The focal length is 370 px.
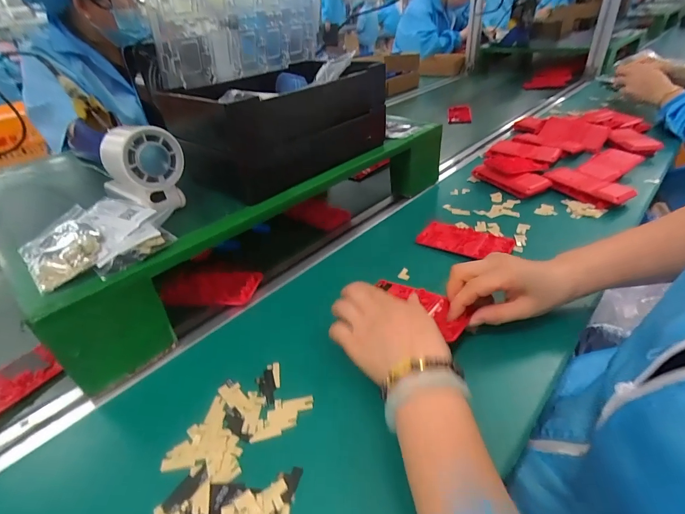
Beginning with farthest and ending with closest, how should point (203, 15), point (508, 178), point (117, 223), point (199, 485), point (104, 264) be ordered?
point (508, 178), point (203, 15), point (117, 223), point (104, 264), point (199, 485)

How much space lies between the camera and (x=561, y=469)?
0.952 ft

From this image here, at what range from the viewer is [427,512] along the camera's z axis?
0.681 feet

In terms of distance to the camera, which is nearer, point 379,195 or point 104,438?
point 104,438

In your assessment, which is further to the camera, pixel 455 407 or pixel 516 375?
pixel 516 375

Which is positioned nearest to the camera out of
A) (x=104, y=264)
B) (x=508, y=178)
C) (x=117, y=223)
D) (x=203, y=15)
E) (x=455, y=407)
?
(x=455, y=407)

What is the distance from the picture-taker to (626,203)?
0.55m

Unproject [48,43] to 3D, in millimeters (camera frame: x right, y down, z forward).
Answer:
(-668, -484, 838)

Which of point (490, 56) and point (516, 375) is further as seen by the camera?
point (490, 56)

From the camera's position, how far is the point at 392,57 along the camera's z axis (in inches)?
47.62

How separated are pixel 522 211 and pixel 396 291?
0.932ft

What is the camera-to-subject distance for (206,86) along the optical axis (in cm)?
48.8

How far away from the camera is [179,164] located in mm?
391

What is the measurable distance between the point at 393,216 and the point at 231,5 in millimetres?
359

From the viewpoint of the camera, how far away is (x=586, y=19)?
184.0cm

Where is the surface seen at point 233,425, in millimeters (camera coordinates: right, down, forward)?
(-93, 144, 316)

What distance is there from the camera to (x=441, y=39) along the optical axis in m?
1.61

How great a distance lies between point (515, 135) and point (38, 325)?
2.842ft

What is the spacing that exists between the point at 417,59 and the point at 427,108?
285 mm

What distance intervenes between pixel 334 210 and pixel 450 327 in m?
0.31

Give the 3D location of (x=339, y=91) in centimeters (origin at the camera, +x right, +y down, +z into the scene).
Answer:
(-0.3, -20.5, 45.7)

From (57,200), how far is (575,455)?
687mm

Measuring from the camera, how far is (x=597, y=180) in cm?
60.0
